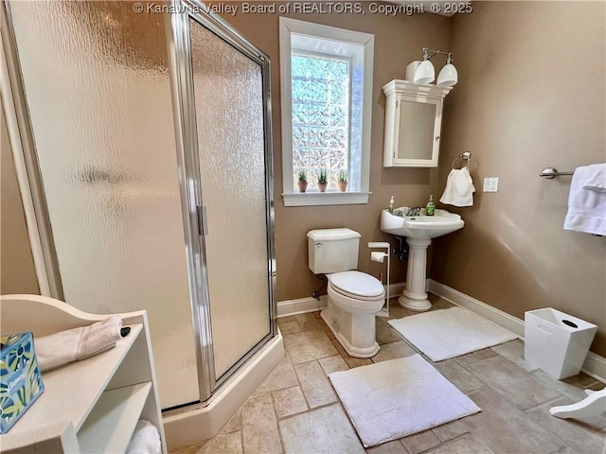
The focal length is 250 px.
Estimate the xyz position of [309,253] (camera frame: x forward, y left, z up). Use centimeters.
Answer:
(208, -5, -22)

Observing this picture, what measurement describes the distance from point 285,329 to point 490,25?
2.77 meters

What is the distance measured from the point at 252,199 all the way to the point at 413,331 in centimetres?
153

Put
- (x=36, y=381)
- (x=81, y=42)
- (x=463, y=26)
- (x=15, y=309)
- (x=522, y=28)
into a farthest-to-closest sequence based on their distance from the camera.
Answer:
(x=463, y=26), (x=522, y=28), (x=81, y=42), (x=15, y=309), (x=36, y=381)

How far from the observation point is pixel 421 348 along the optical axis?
170cm

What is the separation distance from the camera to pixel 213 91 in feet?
3.66

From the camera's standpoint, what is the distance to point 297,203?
2035 mm

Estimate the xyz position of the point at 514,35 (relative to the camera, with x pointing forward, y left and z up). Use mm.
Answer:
(1738, -1458, 1321)

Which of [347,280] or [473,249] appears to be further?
[473,249]

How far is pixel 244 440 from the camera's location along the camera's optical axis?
1104mm

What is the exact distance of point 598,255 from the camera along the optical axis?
4.64 ft

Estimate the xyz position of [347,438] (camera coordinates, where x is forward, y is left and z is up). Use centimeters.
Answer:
(112, -20, -94)

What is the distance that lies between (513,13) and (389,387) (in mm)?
2560

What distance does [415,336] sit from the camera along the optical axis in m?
1.83

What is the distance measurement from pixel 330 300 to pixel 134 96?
5.23ft

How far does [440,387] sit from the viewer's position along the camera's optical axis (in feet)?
4.52

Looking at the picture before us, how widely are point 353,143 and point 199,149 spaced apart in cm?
150

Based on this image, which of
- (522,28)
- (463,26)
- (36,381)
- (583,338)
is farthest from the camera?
(463,26)

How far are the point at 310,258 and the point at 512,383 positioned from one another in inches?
56.2

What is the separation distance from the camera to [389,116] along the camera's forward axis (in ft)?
6.88

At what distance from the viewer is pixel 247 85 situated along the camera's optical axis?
1.34 m

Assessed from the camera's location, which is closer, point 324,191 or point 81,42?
point 81,42

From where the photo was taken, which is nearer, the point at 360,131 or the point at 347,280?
the point at 347,280
